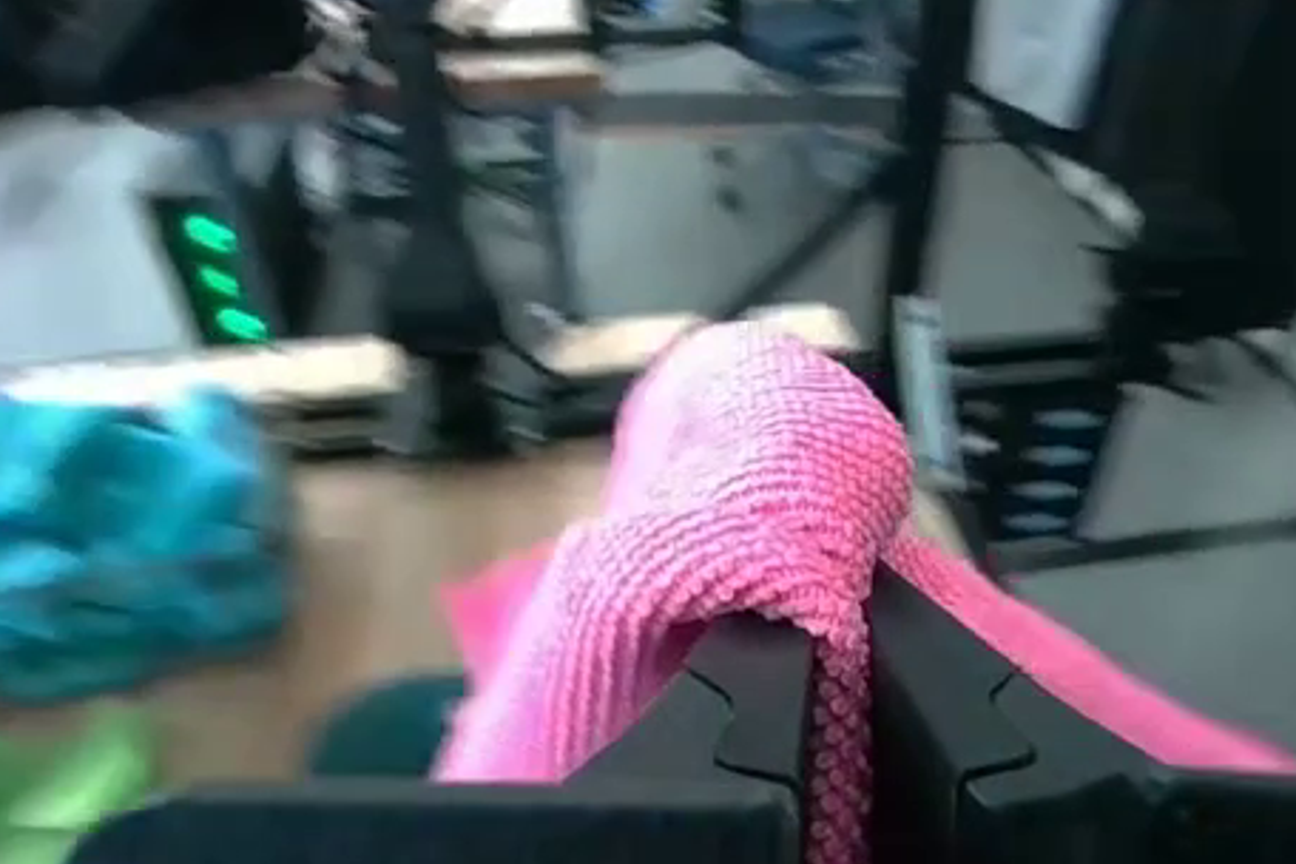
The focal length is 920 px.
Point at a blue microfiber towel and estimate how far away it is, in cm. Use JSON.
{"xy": [58, 552], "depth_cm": 50.5}
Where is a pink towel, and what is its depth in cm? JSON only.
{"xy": [757, 495], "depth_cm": 9.6}
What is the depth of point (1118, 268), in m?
0.81
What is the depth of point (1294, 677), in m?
1.69
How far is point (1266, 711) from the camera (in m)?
1.62
